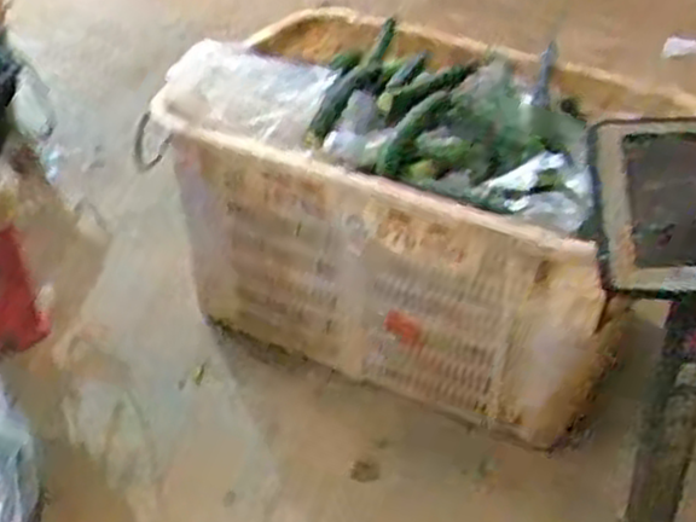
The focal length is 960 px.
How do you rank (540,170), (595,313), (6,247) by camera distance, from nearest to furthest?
(595,313)
(540,170)
(6,247)

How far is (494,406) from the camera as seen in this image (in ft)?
3.950

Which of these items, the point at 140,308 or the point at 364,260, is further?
the point at 140,308

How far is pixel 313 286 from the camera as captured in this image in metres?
1.249

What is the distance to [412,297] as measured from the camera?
3.815 ft

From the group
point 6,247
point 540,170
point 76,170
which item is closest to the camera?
point 540,170

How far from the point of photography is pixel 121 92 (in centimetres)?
195.9

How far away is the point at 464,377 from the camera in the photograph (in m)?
1.199

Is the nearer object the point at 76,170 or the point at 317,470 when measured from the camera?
the point at 317,470

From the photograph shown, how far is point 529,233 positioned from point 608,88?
1.248 ft

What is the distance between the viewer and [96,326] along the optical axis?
1.348 metres

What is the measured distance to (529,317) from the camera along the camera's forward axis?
43.33 inches

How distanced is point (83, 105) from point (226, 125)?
0.754m

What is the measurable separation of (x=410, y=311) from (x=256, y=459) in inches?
10.98

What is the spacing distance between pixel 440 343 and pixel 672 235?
0.435 metres

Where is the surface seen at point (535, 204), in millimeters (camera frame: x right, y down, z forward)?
(226, -67, 1150)

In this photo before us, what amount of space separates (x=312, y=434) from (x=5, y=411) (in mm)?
398

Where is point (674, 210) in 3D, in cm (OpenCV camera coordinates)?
(27.6, -4.2, 80.5)

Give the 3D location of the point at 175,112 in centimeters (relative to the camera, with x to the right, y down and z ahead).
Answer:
(-21.7, -18.6, 121.0)

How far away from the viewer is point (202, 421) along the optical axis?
4.014 ft

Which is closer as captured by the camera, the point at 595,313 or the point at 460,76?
the point at 595,313

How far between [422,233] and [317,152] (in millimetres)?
187

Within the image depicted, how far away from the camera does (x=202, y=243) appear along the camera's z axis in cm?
129.3
